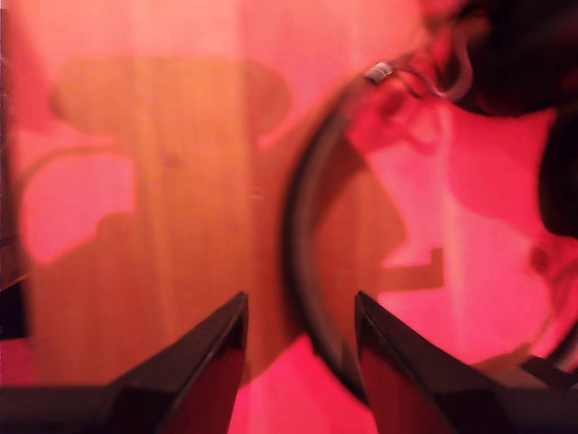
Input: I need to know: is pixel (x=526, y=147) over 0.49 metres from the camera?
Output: Nope.
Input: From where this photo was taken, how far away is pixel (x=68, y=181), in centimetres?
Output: 16.4 centimetres.
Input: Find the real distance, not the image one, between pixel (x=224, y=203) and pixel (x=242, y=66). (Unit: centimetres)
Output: 5.9 centimetres.
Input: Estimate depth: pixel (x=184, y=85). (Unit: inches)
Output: 6.7 inches.
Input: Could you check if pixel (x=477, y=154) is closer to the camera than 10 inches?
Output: Yep.
